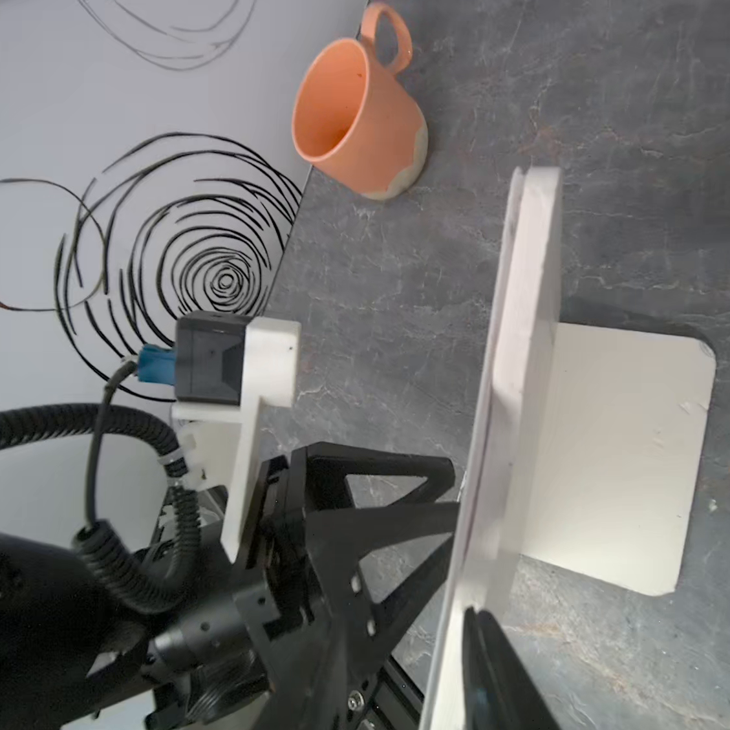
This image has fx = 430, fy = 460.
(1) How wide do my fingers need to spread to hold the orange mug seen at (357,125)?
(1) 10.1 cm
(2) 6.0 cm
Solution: 1
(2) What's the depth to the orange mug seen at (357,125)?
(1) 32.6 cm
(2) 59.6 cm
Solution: 1
